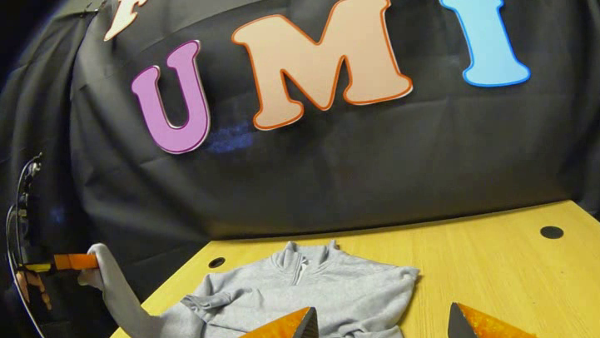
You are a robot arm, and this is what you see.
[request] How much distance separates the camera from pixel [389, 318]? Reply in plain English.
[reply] The estimated depth of pixel [389, 318] from the camera is 0.318 metres.
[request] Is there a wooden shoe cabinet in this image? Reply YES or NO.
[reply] NO
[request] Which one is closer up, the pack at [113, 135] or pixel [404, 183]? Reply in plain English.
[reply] This photo doesn't show any pack.
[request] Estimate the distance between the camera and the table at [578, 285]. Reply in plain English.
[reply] Relative to the camera, the table at [578, 285] sits at a depth of 0.205 metres.
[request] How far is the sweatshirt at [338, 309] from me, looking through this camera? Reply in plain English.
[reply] The estimated depth of the sweatshirt at [338, 309] from the camera is 0.359 metres.
